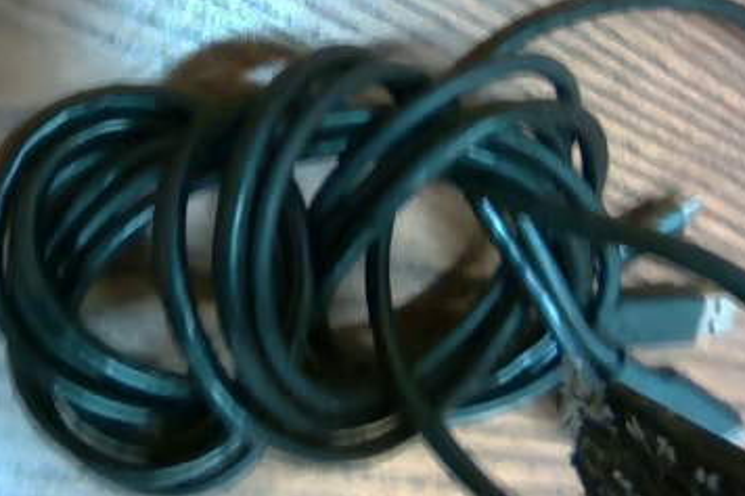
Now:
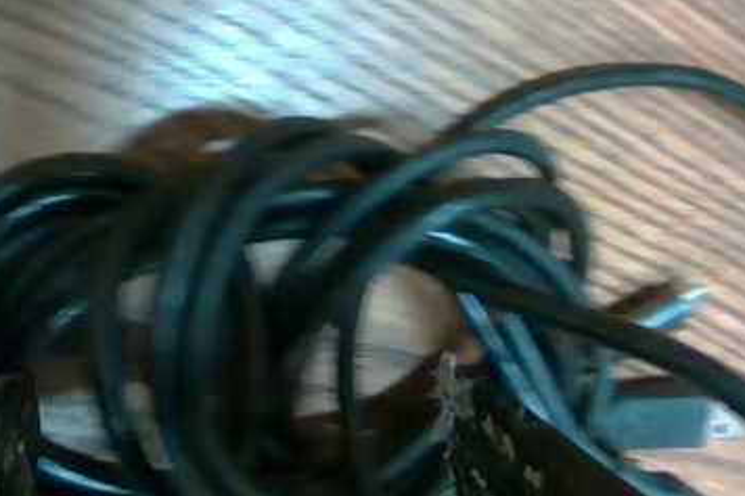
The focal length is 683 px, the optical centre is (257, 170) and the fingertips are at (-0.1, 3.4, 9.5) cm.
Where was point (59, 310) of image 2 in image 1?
[118, 231]
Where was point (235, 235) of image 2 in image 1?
[291, 155]
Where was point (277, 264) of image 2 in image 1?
[317, 185]
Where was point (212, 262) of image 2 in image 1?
[272, 180]
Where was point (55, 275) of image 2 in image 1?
[110, 199]
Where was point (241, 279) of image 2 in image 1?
[291, 197]
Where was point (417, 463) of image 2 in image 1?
[442, 365]
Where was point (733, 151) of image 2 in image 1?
[732, 71]
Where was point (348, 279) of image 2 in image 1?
[389, 195]
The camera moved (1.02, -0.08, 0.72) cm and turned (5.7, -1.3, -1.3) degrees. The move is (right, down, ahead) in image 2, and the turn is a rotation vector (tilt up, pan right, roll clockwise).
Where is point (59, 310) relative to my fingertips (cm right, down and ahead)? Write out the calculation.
Same point in image 1: (118, 231)
Lens distortion: small
With the camera's turn undone = (118, 231) rotated by (-5.7, 1.3, 1.3) degrees = (130, 297)
Shift in x = 130 - 59 = 71 px
Pixels from centre = 130 - 257 = -127 px
Depth = (focal length · move right - pixels from centre · move ahead) / shift = (683 · 1.02 - (-127) · 0.72) / 71 = (696.66 - (-91.44)) / 71 = 788.1 / 71 = 11.1 cm
Right of the camera = (x - centre x) · depth / focal length = (59 - 257) · 11.1 / 683 = -3.2 cm
Down from the camera = (y - centre y) · depth / focal length = (310 - 170) · 11.1 / 683 = 2.3 cm
Offset = (right, down, depth) - fingertips = (-3.2, 2.3, 11.1) - (-0.1, 3.4, 9.5) = (-3.1, -1.1, 1.6) cm
Between the fingers? no
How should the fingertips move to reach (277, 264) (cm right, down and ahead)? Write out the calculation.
Same point in image 1: (317, 185)
Lens distortion: small
With the camera's turn undone = (317, 185) rotated by (-5.7, 1.3, 1.3) degrees = (332, 255)
Shift in x = 332 - 277 = 55 px
Pixels from centre = 332 - 257 = 75 px
Depth = (focal length · move right - pixels from centre · move ahead) / shift = (683 · 1.02 - 75 · 0.72) / 55 = (696.66 - 54) / 55 = 642.66 / 55 = 11.7 cm
Right of the camera = (x - centre x) · depth / focal length = (277 - 257) · 11.7 / 683 = 0.3 cm
Down from the camera = (y - centre y) · depth / focal length = (264 - 170) · 11.7 / 683 = 1.6 cm
Offset = (right, down, depth) - fingertips = (0.3, 1.6, 11.7) - (-0.1, 3.4, 9.5) = (0.4, -1.8, 2.2) cm
Between the fingers? no
